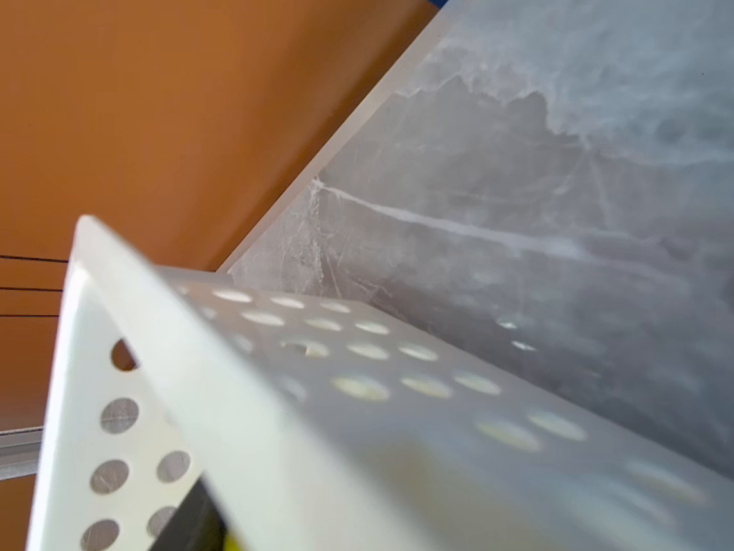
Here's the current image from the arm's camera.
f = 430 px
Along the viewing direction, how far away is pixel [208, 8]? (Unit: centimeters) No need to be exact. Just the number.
14
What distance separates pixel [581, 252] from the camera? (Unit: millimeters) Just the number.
93
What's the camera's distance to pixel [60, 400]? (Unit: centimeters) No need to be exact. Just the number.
9
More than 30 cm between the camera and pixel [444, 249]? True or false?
false
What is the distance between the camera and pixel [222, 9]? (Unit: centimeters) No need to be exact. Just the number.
14
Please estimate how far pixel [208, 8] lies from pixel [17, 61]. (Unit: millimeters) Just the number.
67
